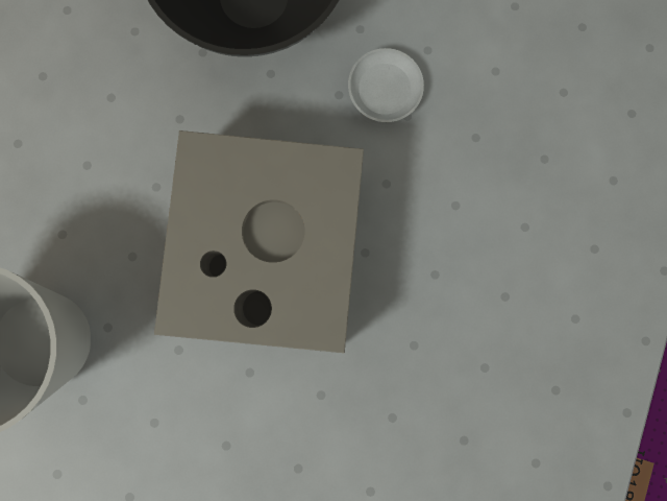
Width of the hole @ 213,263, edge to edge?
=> 1.5cm
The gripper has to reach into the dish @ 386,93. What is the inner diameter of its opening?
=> 4.7cm
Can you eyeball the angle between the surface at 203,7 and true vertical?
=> 43°
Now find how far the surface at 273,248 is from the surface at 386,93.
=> 13.9cm
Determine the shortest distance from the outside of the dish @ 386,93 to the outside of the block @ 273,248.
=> 3.3cm
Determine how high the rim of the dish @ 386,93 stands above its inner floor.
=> 0.7cm
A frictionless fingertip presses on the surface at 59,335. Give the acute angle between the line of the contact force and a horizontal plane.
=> 8°
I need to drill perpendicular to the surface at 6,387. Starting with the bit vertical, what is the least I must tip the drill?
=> 80°
